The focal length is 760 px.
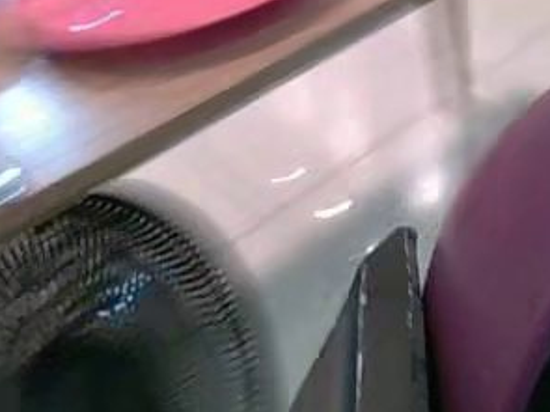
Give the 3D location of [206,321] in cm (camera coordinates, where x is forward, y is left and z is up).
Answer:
(67.5, 5.7, -9.8)

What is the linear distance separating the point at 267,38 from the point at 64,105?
0.11 metres

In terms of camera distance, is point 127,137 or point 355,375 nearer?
point 355,375

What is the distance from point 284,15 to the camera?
40.6 cm

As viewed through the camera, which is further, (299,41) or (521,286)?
(299,41)

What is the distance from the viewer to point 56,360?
61.0 cm

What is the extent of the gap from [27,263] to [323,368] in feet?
1.72

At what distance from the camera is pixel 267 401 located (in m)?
0.73

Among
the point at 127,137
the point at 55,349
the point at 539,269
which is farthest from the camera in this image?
the point at 55,349

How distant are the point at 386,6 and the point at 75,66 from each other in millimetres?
168

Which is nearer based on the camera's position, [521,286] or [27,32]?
[521,286]

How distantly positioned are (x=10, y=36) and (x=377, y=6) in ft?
0.70

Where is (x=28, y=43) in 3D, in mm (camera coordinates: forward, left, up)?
(439, 135, 91)

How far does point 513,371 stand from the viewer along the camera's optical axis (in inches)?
2.48

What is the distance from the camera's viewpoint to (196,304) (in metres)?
0.67

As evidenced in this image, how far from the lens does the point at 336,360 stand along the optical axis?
0.245 ft

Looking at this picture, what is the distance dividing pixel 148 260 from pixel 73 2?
0.25m

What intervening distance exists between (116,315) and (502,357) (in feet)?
1.95

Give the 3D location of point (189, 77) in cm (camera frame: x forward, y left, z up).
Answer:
(38.4, 4.2, 6.4)

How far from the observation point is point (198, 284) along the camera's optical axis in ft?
2.17

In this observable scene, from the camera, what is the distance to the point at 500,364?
0.07 m

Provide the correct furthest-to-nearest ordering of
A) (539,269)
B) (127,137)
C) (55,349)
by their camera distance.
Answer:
(55,349), (127,137), (539,269)

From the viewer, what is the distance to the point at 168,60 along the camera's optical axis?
1.309 feet
